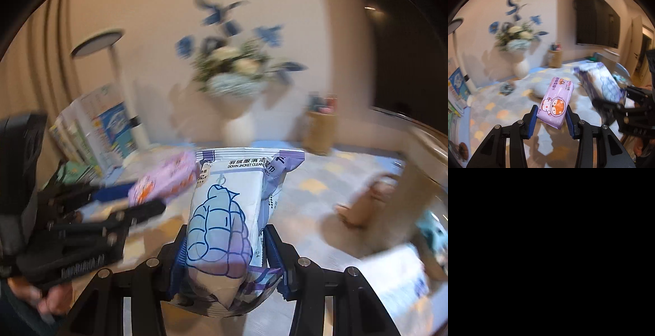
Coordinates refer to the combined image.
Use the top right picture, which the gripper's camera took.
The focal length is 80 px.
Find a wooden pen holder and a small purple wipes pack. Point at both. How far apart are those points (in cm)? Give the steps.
Wooden pen holder: pixel (555, 59), depth ≈ 45.7 cm
Small purple wipes pack: pixel (556, 102), depth ≈ 10.4 cm
Offset across the image ≈ 18.2 cm
Depth offset = 45.7 - 10.4 = 35.3 cm
Distance = √(offset across the image² + depth offset²) = √(18.2² + 35.3²) = 39.7 cm
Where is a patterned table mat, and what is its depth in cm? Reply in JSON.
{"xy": [502, 107], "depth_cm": 26.6}
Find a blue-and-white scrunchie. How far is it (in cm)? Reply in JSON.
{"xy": [506, 88], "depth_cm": 31.3}
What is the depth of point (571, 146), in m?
0.164
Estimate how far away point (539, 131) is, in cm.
20.4
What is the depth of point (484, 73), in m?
0.350
